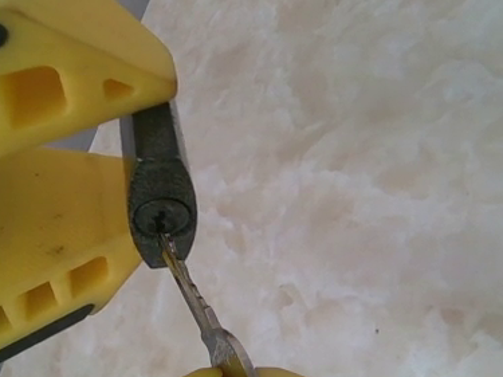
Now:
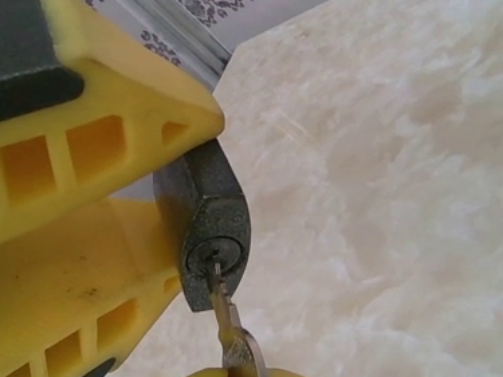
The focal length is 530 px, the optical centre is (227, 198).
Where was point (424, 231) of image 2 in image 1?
[362, 72]
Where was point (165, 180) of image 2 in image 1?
moved
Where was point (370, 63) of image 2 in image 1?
out of view
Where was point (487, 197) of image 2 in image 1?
[422, 32]
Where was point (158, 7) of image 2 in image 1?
out of view
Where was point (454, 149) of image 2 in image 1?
out of view
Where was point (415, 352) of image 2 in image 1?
[348, 187]
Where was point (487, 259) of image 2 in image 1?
[417, 93]
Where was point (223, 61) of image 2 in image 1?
out of view
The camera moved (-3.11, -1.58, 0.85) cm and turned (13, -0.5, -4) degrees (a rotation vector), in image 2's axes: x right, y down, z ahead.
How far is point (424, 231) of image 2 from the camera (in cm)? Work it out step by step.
Match in image 1: (362, 72)
Lens distortion: small
Without the rotation = (362, 72) rotated by (-13, 0.5, 4) degrees = (368, 204)
Shift in x = 368 − 424 = -56 px
Pixels from centre = 368 − 227 = 141 px
Depth = (focal length × move right − pixels from centre × move ahead) ÷ shift = (530 × (-3.11) − 141 × 0.85) ÷ (-56) = (-1648.3 − 119.85) ÷ (-56) = -1768.15 ÷ (-56) = 31.6 cm
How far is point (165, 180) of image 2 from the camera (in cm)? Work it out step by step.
Match in image 1: it moved, so can't triangulate
Depth by eye ≈ 10.8 cm
